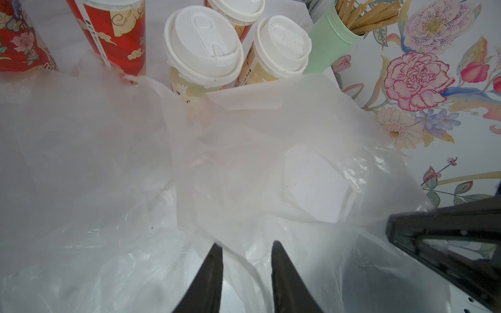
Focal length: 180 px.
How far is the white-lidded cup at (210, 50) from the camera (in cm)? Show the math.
True span ≈ 8.1 cm
Endpoints: (168, 58), (241, 45)
Apparent span = √((241 - 168)² + (58 - 45)²) = 74 px
Distance = focal length · true span / apparent span = 180 · 8.1 / 74 = 19.7 cm
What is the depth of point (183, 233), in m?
0.29
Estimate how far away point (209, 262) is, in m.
0.08
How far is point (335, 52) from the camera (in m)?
0.42
